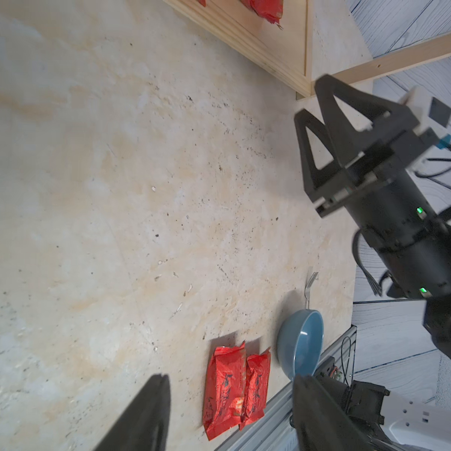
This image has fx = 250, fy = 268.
### Which is the closer one to the gripper tips, the blue bowl near (307, 318) or the angled red packet near (227, 365)?
(1) the blue bowl (2) the angled red packet
(2) the angled red packet

